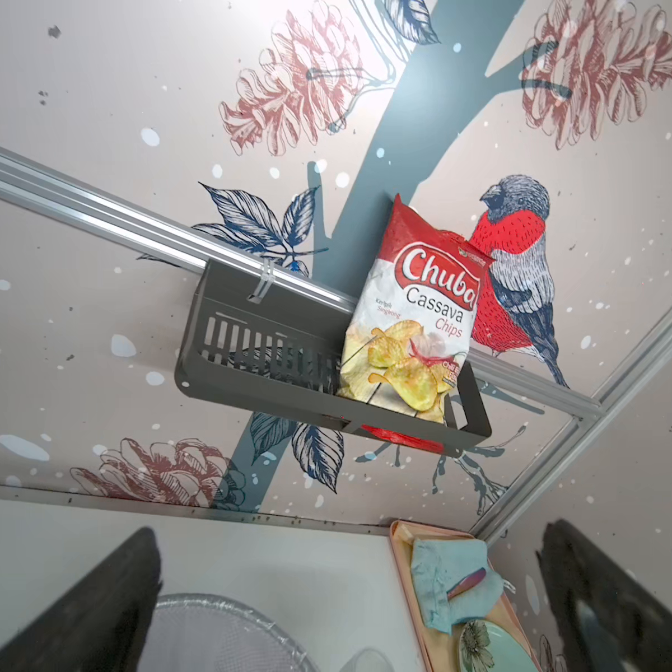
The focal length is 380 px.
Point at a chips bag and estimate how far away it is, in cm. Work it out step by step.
Pixel: (410, 330)
Edges: (386, 408), (443, 231)
Size in the image = sqrt((443 - 386)**2 + (408 - 231)**2) = 186 px
True size ~ 22.5 cm
Distance = focal length * true size / size in the image = 380 * 22.5 / 186 = 46.0 cm
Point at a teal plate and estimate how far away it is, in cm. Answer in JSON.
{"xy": [488, 647], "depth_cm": 68.5}
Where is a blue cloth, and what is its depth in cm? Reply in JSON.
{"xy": [443, 561], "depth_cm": 78.4}
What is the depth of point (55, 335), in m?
0.464
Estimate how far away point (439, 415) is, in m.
0.482
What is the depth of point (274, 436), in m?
0.645
